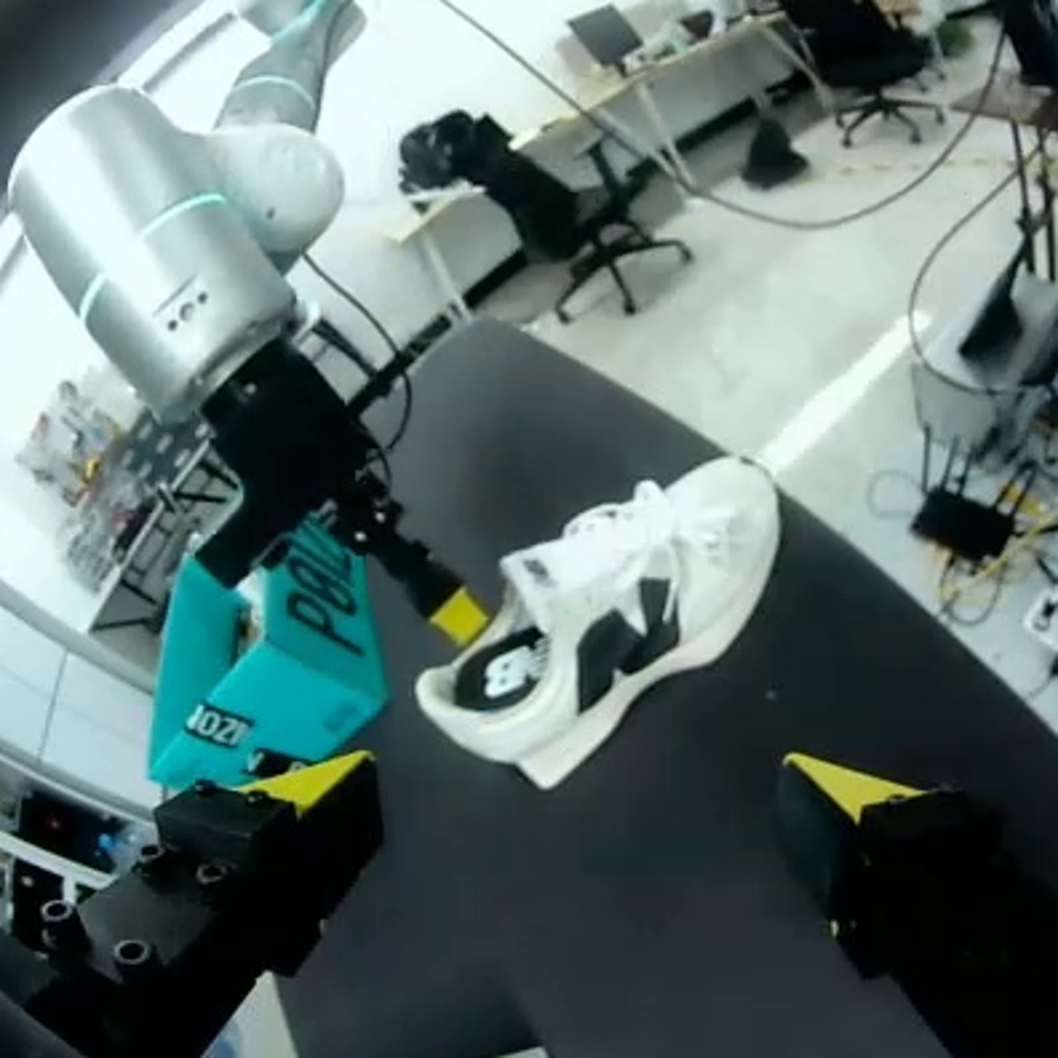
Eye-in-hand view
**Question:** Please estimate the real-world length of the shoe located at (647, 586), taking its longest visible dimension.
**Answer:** I'd guess 0.282 meters.

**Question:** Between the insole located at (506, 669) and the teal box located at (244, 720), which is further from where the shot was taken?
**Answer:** The more distant is the teal box.

